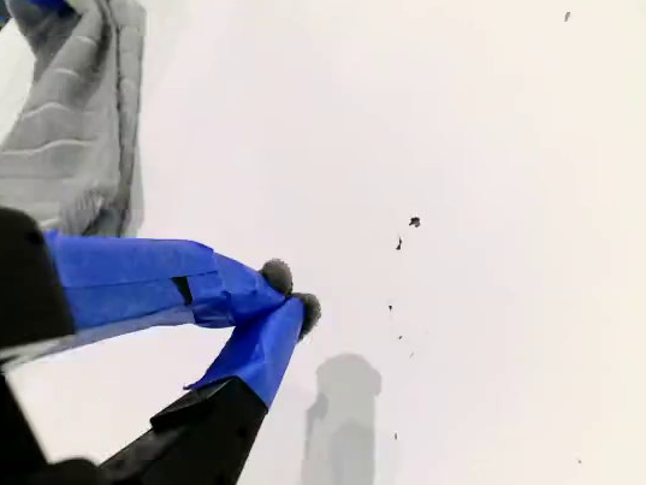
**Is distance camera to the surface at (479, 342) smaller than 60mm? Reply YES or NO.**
NO

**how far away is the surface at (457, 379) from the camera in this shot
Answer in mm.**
141mm or so.

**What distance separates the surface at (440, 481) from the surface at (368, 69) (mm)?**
It's about 149mm.

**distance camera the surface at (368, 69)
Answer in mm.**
It's 212mm away.

